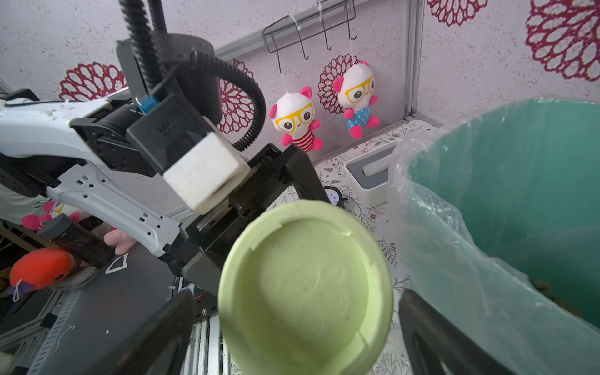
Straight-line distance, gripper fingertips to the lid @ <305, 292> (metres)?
0.008 metres
